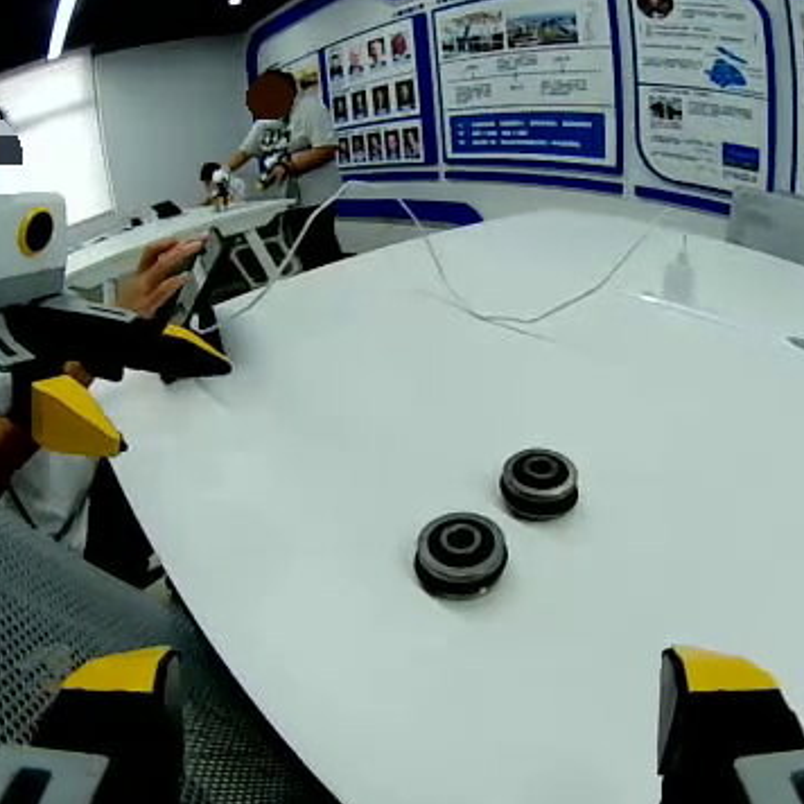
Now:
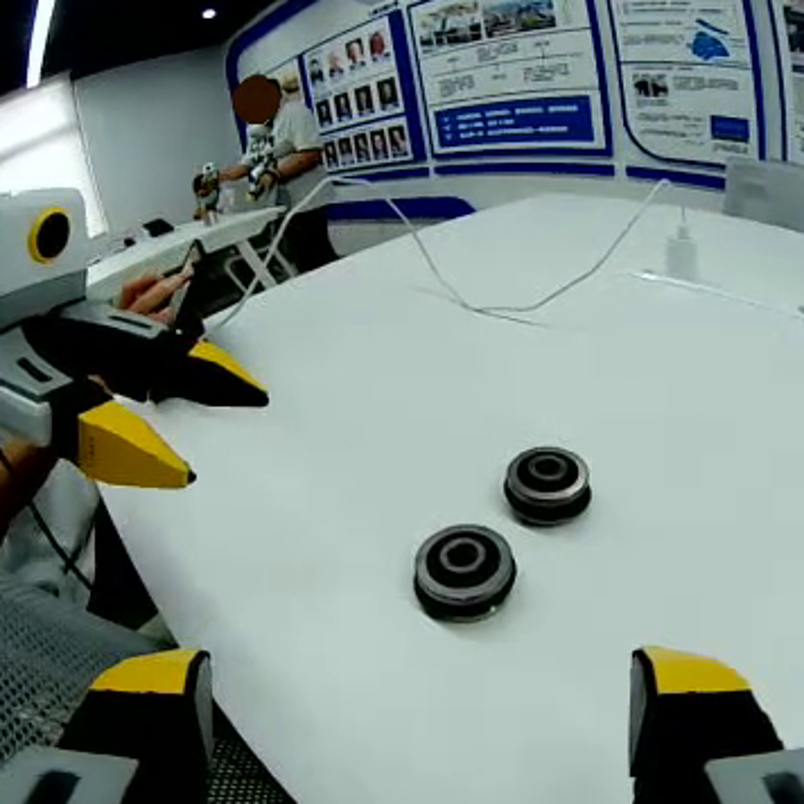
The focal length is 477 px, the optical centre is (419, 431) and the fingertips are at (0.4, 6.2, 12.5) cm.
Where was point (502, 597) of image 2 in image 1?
[494, 579]
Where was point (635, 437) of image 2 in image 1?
[624, 445]
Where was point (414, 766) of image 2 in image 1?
[409, 728]
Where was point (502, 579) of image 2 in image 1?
[495, 563]
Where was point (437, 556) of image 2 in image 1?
[437, 538]
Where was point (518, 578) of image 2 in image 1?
[509, 564]
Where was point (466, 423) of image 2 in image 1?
[465, 422]
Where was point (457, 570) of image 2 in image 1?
[455, 551]
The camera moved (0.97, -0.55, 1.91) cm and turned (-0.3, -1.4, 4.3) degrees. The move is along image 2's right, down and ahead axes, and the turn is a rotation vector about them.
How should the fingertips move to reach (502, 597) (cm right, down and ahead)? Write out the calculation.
Match in image 1: (494, 579)
Lens distortion: small
Corrected for the turn = (494, 579) rotated by (0.3, 1.4, -4.3) degrees = (517, 570)
Disparity in y = 570 - 597 = -27 px
Pixels from centre = 570 - 431 = 139 px
Depth = (focal length * move down - pixels from centre * move ahead) / disparity = (477 * (-0.55) - 139 * 1.91) / (-27) = (-262.35 - 265.49) / (-27) = -527.84 / (-27) = 19.5 cm
Right of the camera ~ 3.6 cm
Down from the camera ~ 7.2 cm
From the fingertips = (right, down, depth) - fingertips = (3.6, 7.2, 19.5) - (0.4, 6.2, 12.5) = (3.2, 1.0, 7.0) cm
If I closed now, would that point be between the fingertips? no
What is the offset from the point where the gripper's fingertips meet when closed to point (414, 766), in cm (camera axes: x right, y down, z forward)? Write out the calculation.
Match in image 1: (409, 728)
Lens distortion: too large to triangulate
Depth ~ 13.9 cm
Right of the camera ~ -0.2 cm
Down from the camera ~ 11.9 cm
From the fingertips = (right, down, depth) - fingertips = (-0.2, 11.9, 13.9) - (0.4, 6.2, 12.5) = (-0.6, 5.7, 1.4) cm
If I closed now, would that point be between the fingertips? no
